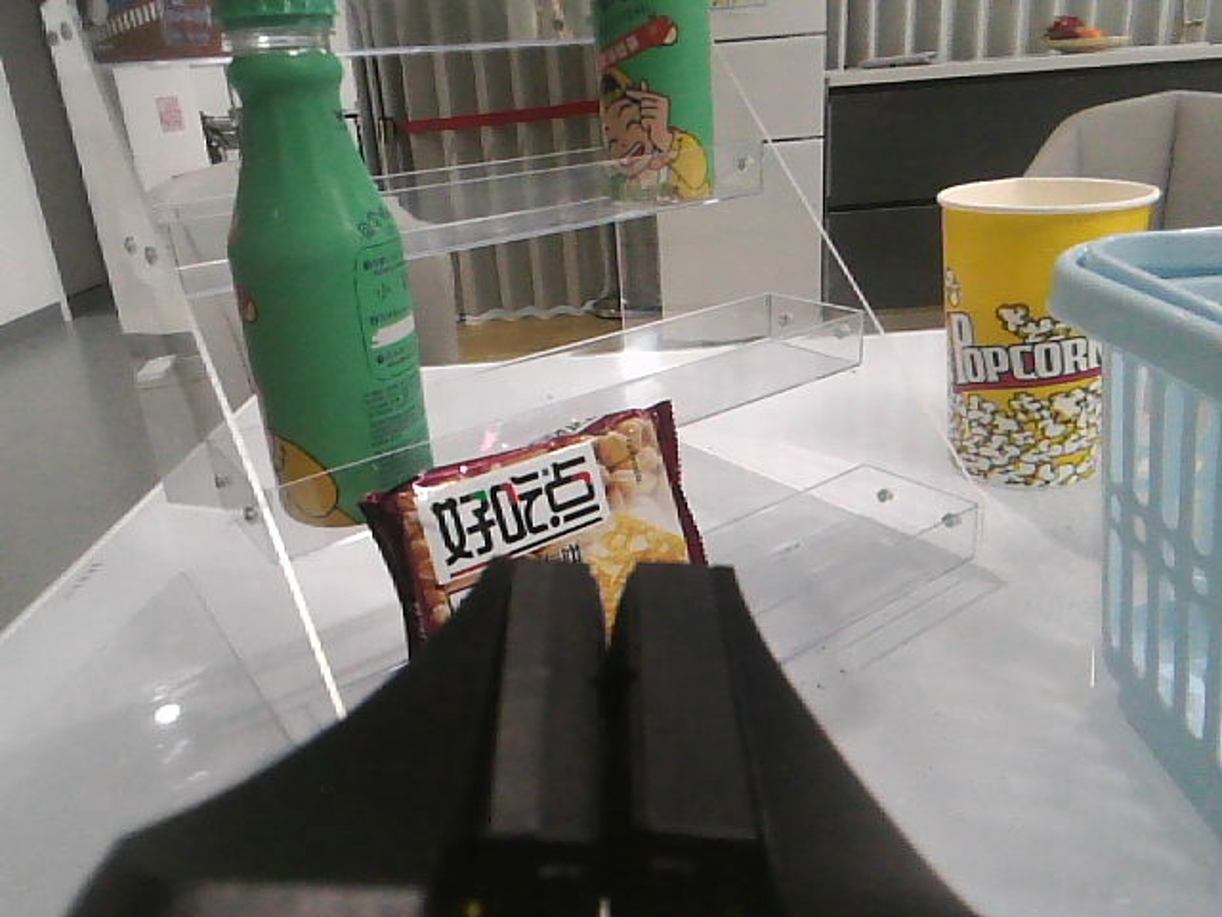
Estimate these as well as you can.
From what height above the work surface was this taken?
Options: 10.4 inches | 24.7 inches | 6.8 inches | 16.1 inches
10.4 inches
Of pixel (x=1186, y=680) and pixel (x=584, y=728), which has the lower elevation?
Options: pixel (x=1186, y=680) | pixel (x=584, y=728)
pixel (x=1186, y=680)
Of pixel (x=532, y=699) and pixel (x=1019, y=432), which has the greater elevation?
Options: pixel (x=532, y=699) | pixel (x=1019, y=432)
pixel (x=532, y=699)
